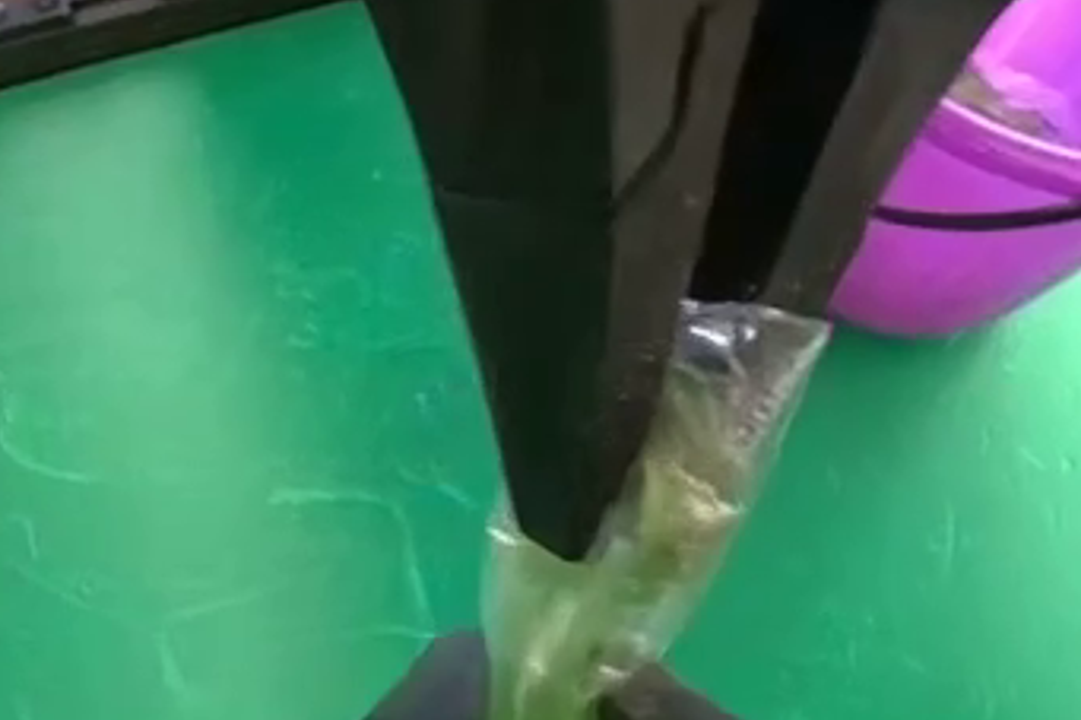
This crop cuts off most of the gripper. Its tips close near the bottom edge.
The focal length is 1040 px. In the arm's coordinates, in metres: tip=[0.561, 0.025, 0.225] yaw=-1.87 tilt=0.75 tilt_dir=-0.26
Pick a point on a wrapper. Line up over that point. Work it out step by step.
Wrapper: at (546, 680)
Going straight down, the gripper lands at: (551, 693)
Gap right in the picture: about -0.001 m
Gap up in the picture: about 0.001 m
Picture right, in the arm's axes = (cos(yaw), sin(yaw)) = (cos(-1.87), sin(-1.87)) = (-0.295, -0.956)
Picture up, in the arm's axes = (-sin(yaw), cos(yaw)) = (0.956, -0.295)
Move = gap right * picture right + gap up * picture up = -0.001 * (-0.295, -0.956) + 0.001 * (0.956, -0.295) = (0.001, 0.001) m
New position = tip + move = (0.561, 0.025) + (0.001, 0.001) = (0.562, 0.026) m
Distance to move = sqrt(0.001^2 + 0.001^2) = 0.001 m
Lined up before the move (within 0.02 m)? 0.001 < 0.02, so yes
